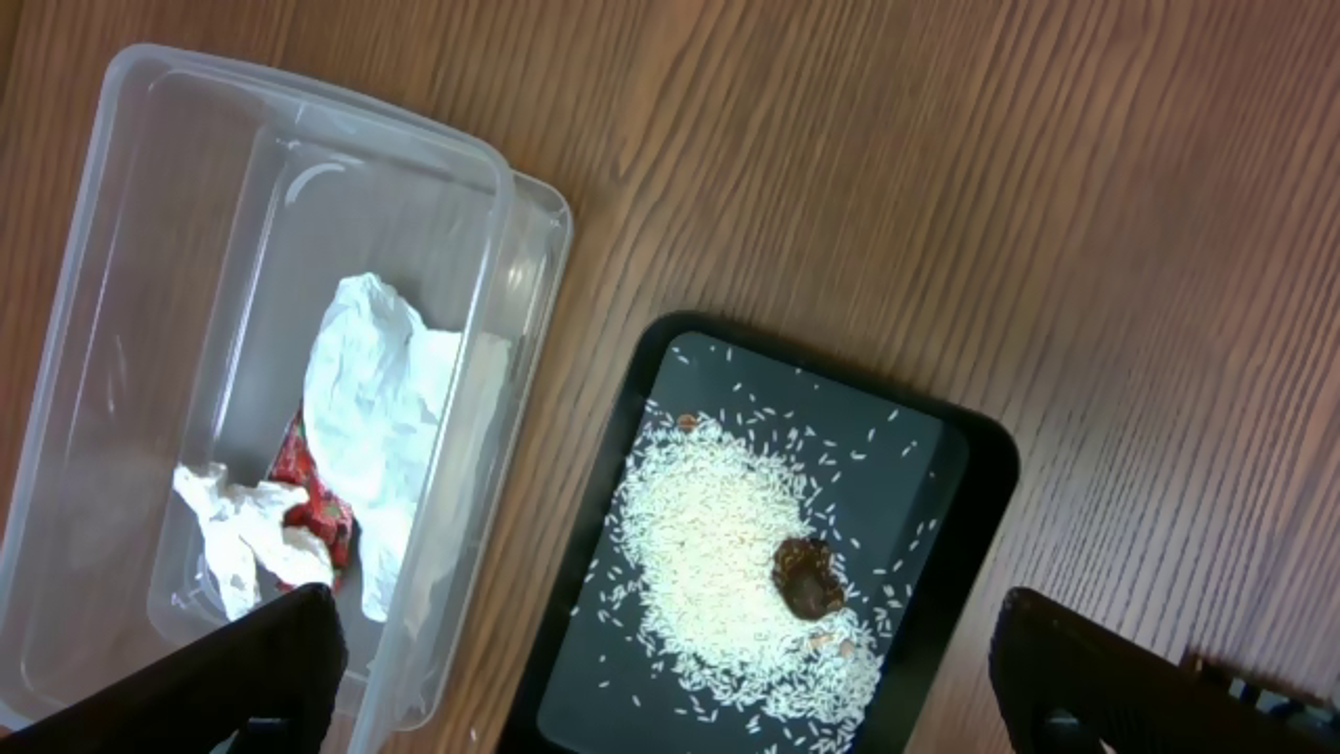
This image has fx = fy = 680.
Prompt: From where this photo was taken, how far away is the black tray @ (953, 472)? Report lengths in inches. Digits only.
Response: 13.9

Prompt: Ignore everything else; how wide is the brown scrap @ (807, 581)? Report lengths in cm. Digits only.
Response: 2.9

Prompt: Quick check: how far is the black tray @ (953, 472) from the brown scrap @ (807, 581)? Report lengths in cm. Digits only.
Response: 9.6

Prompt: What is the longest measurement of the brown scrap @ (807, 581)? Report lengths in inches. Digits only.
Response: 1.8

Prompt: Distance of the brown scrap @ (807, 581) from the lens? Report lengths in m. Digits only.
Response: 0.361

